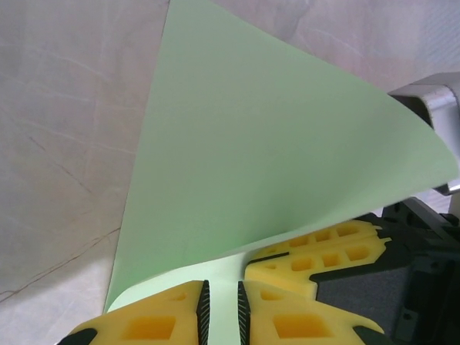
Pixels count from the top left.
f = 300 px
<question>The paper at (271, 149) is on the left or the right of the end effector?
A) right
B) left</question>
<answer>A)</answer>
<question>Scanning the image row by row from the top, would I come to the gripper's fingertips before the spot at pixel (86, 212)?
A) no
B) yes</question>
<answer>A)</answer>
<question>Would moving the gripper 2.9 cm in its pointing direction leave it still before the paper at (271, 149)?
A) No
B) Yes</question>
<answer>B)</answer>
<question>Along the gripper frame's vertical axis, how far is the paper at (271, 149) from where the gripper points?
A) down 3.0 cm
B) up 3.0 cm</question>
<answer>B)</answer>
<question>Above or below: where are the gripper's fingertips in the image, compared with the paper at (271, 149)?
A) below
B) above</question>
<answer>A)</answer>
